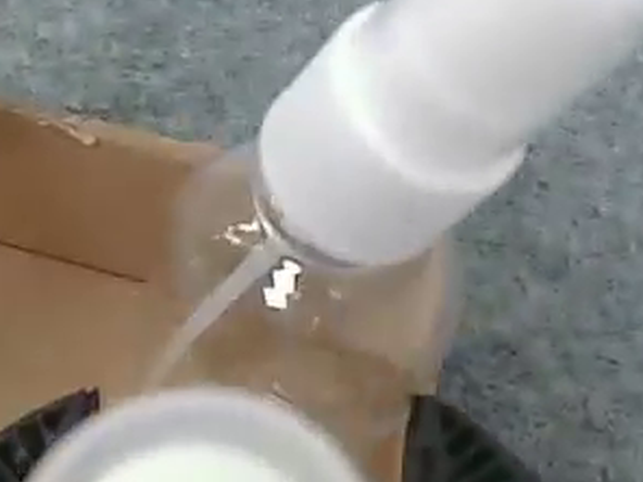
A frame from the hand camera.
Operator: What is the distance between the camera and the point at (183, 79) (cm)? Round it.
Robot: 33 centimetres
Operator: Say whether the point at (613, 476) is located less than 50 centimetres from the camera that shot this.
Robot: Yes
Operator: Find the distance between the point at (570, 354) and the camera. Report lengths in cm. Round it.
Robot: 29 centimetres
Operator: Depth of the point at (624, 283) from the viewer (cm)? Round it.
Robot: 31 centimetres
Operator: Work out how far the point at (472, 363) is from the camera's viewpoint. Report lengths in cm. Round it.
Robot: 28 centimetres
